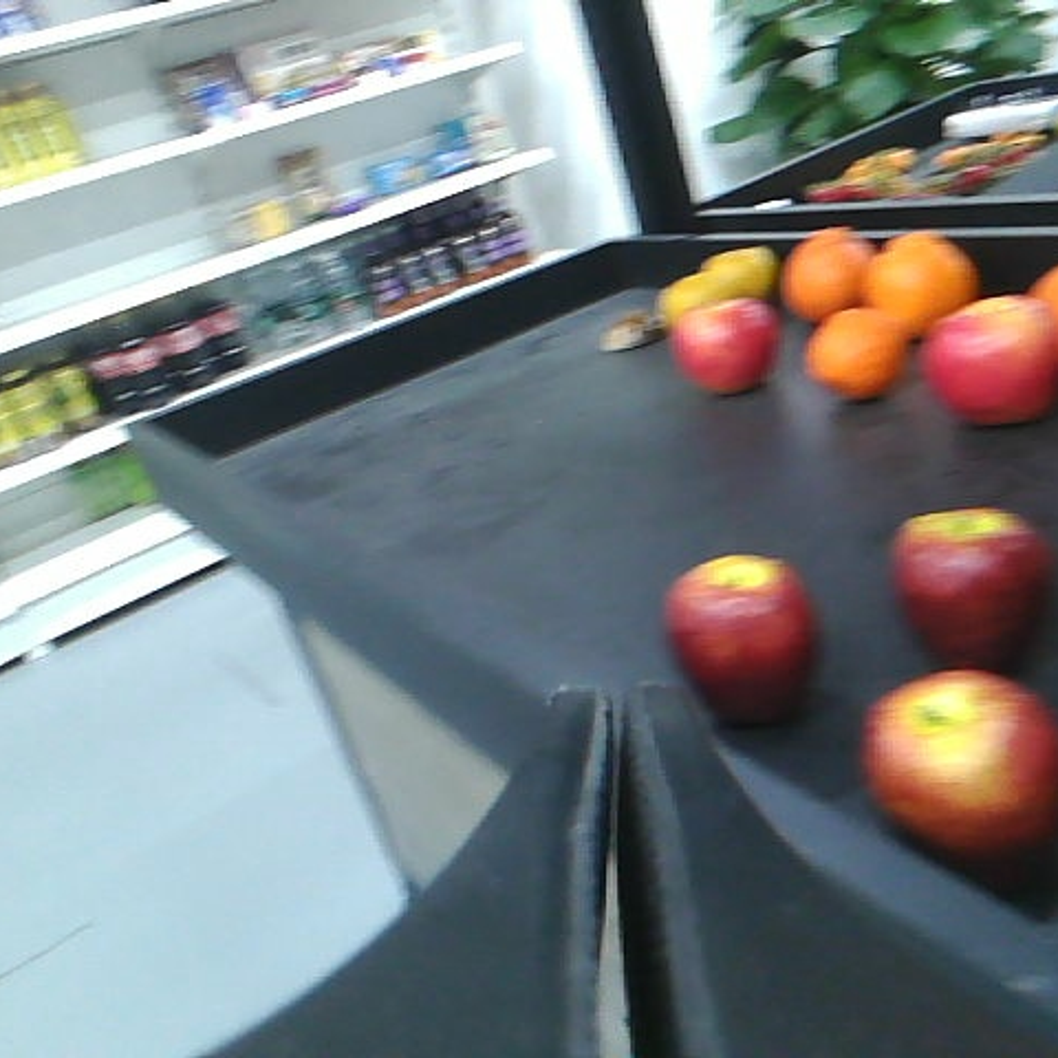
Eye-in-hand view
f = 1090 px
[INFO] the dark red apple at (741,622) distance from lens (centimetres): 53.4
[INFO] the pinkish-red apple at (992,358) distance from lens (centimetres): 78.5
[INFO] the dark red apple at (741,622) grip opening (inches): 2.8
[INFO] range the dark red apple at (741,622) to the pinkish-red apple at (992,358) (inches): 14.4
